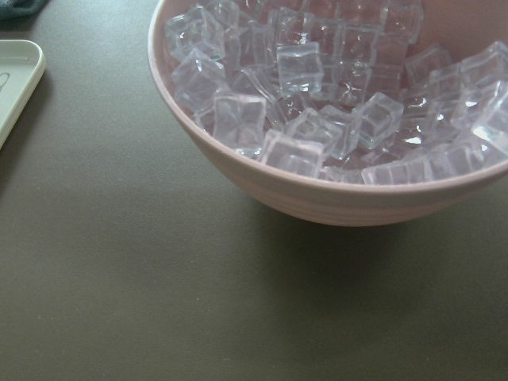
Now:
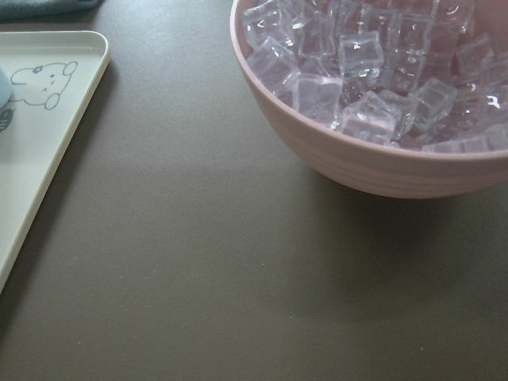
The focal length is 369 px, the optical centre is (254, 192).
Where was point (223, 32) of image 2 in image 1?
hidden
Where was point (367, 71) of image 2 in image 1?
[306, 86]
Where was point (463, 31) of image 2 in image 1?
[412, 41]
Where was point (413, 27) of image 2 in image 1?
[359, 38]
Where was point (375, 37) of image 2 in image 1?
[315, 49]
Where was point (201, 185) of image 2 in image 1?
[135, 209]
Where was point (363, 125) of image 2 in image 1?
[292, 149]
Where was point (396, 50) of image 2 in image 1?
[341, 62]
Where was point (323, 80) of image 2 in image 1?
[248, 99]
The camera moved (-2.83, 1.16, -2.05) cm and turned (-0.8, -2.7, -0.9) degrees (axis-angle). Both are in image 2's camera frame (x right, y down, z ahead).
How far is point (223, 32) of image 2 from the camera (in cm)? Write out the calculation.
Same point in image 1: hidden, so can't triangulate
Depth by eye ≈ 34.7 cm
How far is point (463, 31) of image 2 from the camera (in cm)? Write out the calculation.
Same point in image 1: (412, 41)
Lens distortion: small
With the camera's turn undone = (412, 41) rotated by (0.8, 2.7, 0.9) degrees = (437, 34)
Shift in x = 437 - 463 = -26 px
Pixels from centre = 437 - 254 = 183 px
Depth = (focal length · move right - pixels from centre · move ahead) / shift = (369 · (-2.83) - 183 · (-2.05)) / (-26) = (-1044.27 - (-375.15)) / (-26) = -669.12 / (-26) = 25.7 cm
